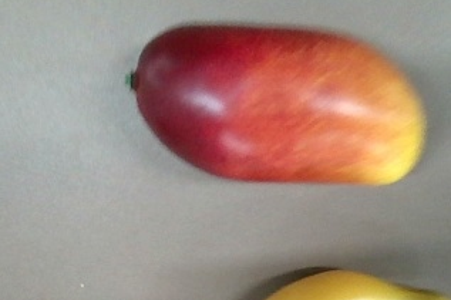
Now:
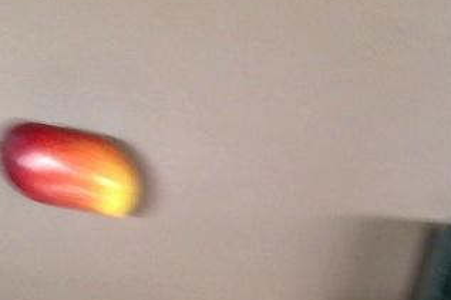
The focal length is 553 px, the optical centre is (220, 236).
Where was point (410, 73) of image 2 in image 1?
out of view
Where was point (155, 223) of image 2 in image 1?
[430, 185]
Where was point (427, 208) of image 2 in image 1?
out of view
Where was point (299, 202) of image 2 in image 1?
out of view
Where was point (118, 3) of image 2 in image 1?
out of view
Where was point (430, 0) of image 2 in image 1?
out of view
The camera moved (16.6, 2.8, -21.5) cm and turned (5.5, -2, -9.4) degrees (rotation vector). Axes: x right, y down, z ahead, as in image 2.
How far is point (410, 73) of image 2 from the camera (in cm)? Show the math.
In image 1: out of view, so can't triangulate
Estimated depth ≈ 42.8 cm
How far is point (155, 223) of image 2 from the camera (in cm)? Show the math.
In image 1: (430, 185)
Lens distortion: small
With the camera's turn undone = (430, 185) rotated by (-5.5, 2, 9.4) degrees = (453, 275)
Shift in x = 453 - 155 = 298 px
Pixels from centre = 453 - 220 = 233 px
Depth = (focal length * move right - pixels from centre * move ahead) / shift = (553 * 16.6 - 233 * (-21.5)) / 298 = (9179.8 - (-5009.5)) / 298 = 14189.3 / 298 = 47.6 cm
